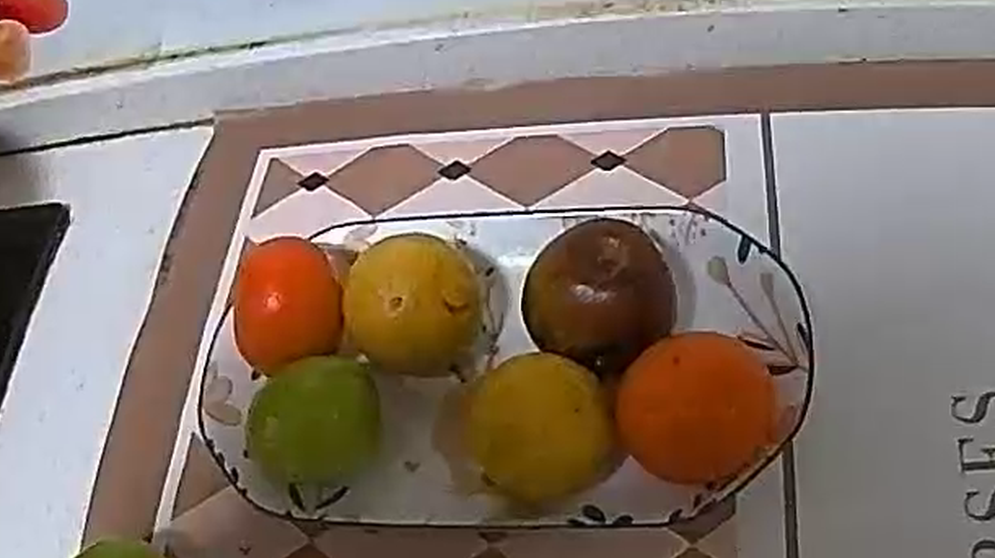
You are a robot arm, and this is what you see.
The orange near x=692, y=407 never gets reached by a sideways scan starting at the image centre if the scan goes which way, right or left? left
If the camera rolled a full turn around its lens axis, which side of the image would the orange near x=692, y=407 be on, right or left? right
